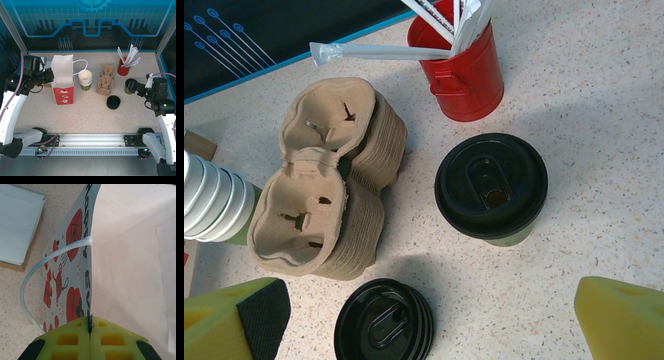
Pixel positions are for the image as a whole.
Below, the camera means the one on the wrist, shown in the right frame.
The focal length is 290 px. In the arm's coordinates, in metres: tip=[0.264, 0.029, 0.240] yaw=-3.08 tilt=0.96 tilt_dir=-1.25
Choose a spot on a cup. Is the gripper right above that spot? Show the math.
Cup: pixel (491, 187)
Going straight down, the gripper lands at: (511, 315)
Offset right in the image ~ 0.010 m (as if seen from straight overhead; perspective puts the point's pixel left of the landing spot)
Offset up in the image ~ 0.085 m
Image right, in the arm's axes = (cos(yaw), sin(yaw)) = (cos(-3.08), sin(-3.08)) = (-0.998, -0.062)
Image up, in the arm's axes = (-sin(yaw), cos(yaw)) = (0.062, -0.998)
Move = offset right * image right + offset up * image up = 0.010 * (-0.998, -0.062) + 0.085 * (0.062, -0.998) = (-0.005, -0.085) m
New position = tip + move = (0.264, 0.029) + (-0.005, -0.085) = (0.259, -0.056) m
Distance to move = sqrt((-0.005)**2 + (-0.085)**2) = 0.085 m
Lined up (within 0.02 m)? 0.085 >= 0.02, so no
